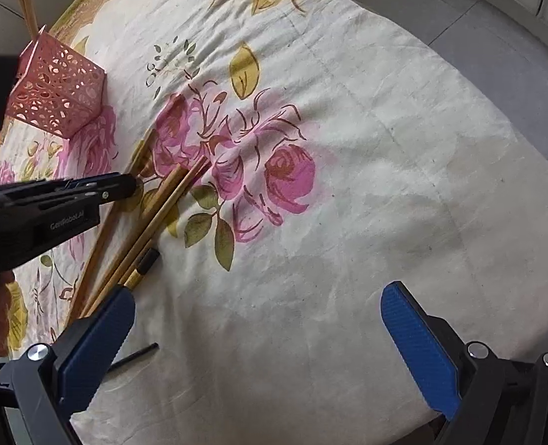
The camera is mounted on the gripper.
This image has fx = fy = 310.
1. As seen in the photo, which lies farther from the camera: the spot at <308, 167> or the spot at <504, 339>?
spot at <308, 167>
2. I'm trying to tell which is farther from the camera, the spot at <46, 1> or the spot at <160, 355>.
spot at <46, 1>
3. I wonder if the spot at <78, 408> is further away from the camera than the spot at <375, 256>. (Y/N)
N
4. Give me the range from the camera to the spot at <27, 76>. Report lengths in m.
0.180
